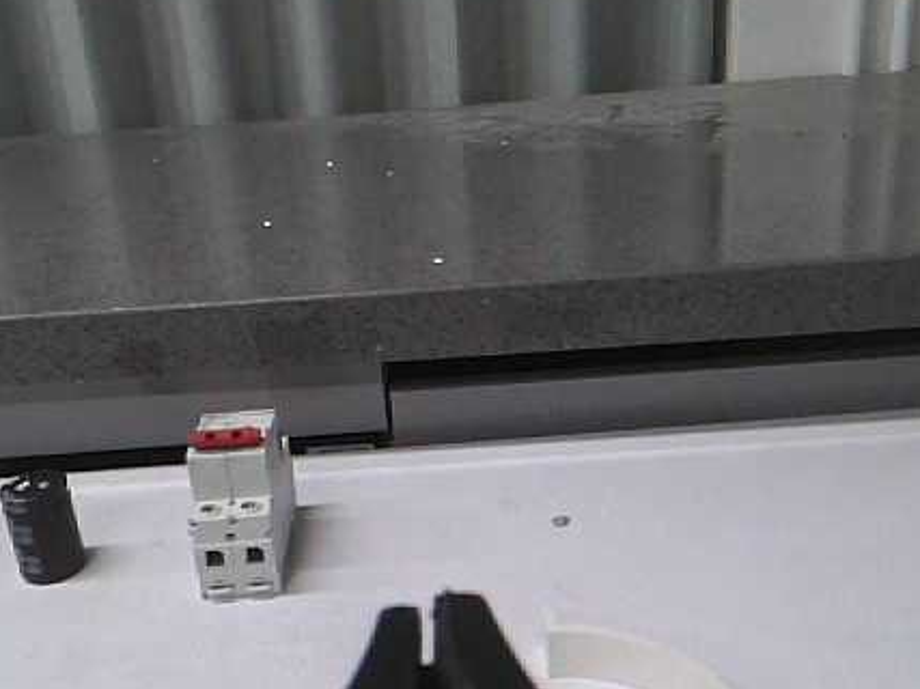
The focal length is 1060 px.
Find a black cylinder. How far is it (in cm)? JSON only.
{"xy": [37, 509], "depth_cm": 48.2}
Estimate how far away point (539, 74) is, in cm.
105.0
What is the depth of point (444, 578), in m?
0.478
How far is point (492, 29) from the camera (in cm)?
104.4
